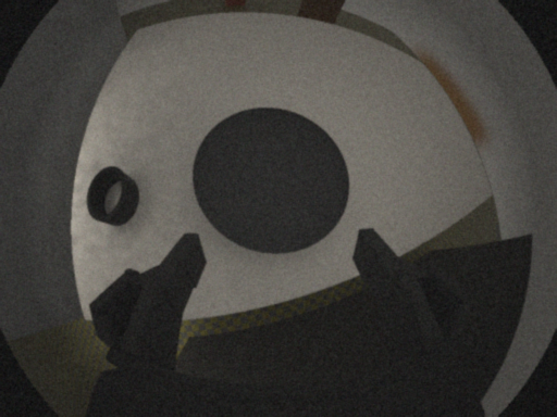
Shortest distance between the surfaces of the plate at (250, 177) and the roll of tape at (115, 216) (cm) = 11.2 centimetres
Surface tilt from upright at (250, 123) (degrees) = 62 degrees
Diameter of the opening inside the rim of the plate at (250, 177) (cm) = 26.2 centimetres
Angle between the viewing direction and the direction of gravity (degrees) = 18 degrees
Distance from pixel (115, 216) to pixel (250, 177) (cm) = 23.7 centimetres
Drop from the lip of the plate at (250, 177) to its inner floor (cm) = 3.1 centimetres
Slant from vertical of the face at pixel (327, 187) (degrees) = 69 degrees
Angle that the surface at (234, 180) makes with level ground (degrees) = 0 degrees
